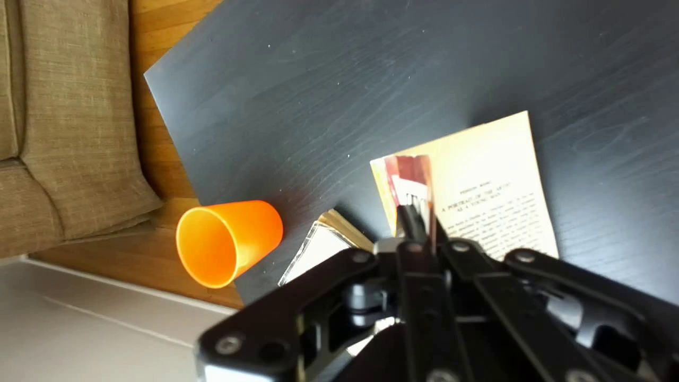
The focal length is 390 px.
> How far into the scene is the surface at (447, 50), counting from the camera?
The depth is 30.6 centimetres.
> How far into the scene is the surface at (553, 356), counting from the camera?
The depth is 7.3 centimetres.
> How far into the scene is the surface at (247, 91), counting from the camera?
The depth is 40.4 centimetres.
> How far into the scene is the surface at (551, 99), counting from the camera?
The depth is 28.0 centimetres.
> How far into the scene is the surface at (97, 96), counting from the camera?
The depth is 100.0 centimetres.
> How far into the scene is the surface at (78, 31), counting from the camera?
The depth is 94.8 centimetres.
